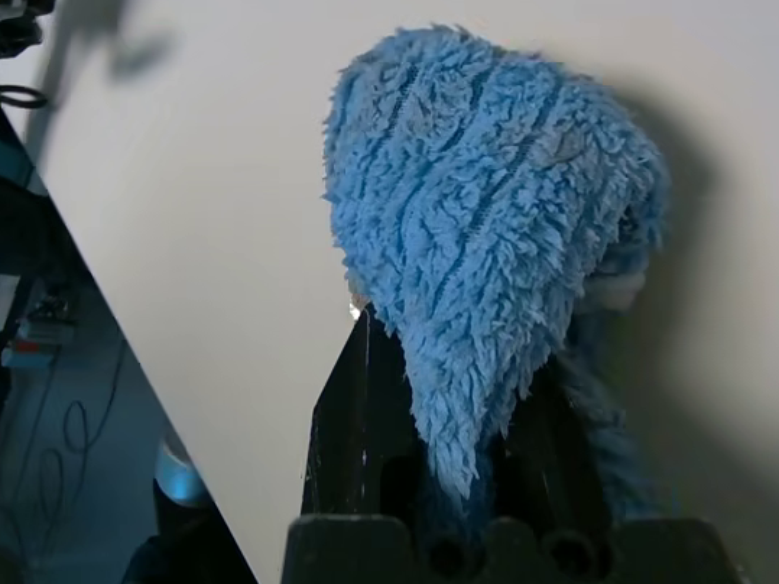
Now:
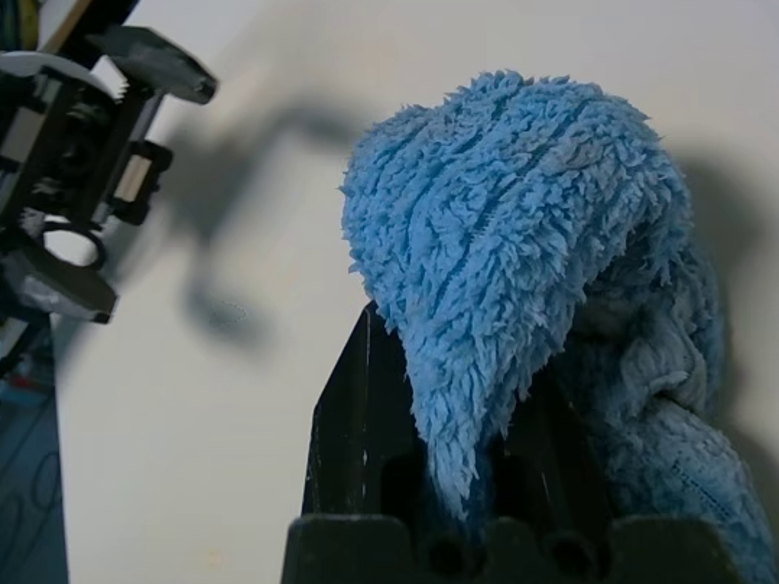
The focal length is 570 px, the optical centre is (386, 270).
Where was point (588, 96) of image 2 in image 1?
moved
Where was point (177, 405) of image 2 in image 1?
[119, 144]
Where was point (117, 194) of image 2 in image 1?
out of view
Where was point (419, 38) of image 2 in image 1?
out of view
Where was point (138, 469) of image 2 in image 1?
[104, 200]
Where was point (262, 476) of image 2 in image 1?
[180, 130]
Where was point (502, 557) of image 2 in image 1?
on the gripper
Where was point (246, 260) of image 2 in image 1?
[143, 21]
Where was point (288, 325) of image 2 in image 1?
[178, 36]
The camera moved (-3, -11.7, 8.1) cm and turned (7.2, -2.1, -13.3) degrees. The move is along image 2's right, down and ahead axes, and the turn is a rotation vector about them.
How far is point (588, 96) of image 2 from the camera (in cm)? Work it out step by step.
In image 1: it moved, so can't triangulate
Estimated depth ≈ 9.7 cm
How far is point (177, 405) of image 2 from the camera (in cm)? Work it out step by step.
In image 1: (119, 144)
Lens distortion: small
Corrected for the turn = (119, 144) rotated by (-7.2, 2.1, 13.3) degrees = (177, 165)
Disparity in y = 165 - 405 = -240 px
Pixels from centre = 165 - 270 = -105 px
Depth = (focal length × move down - pixels from centre × move ahead) / disparity = (570 × (-11.7) - (-105) × 8.1) / (-240) = (-6669 - (-850.5)) / (-240) = -5818.5 / (-240) = 24.2 cm
